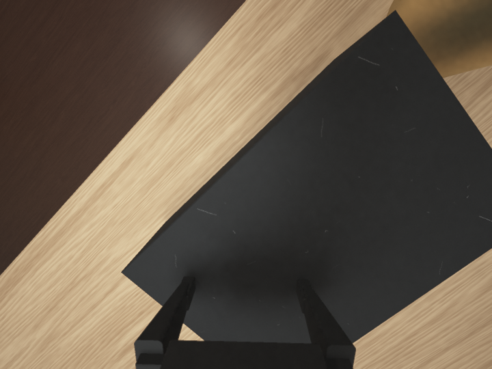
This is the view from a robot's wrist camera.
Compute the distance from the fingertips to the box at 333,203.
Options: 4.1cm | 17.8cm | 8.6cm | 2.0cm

8.6cm

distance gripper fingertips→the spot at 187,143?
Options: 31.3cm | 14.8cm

14.8cm

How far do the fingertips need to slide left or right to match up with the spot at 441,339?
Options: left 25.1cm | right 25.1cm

right 25.1cm

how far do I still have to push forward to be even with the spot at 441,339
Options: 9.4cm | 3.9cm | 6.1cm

9.4cm

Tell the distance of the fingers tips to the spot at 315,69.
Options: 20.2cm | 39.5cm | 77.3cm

20.2cm

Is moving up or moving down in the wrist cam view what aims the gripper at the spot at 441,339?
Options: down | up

down

